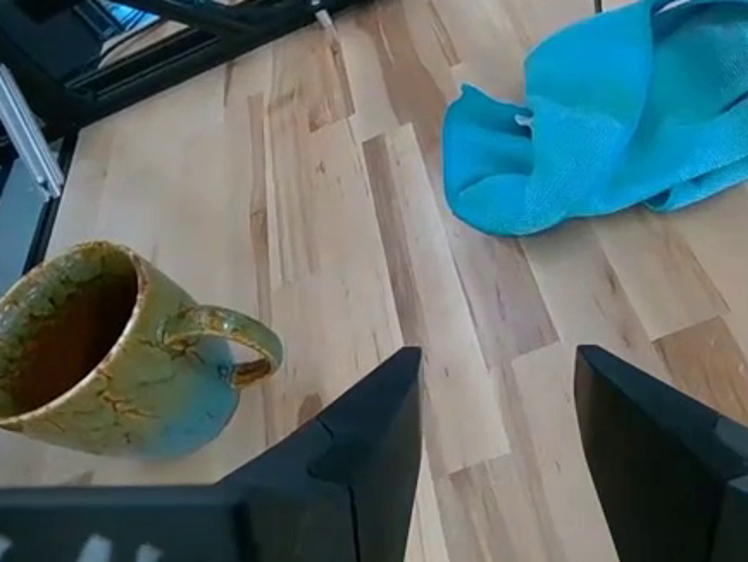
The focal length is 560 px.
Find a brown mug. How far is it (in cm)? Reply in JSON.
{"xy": [81, 350], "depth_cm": 32.5}
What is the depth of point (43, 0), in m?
0.820
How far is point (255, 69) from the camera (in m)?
0.584
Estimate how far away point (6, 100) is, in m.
0.556
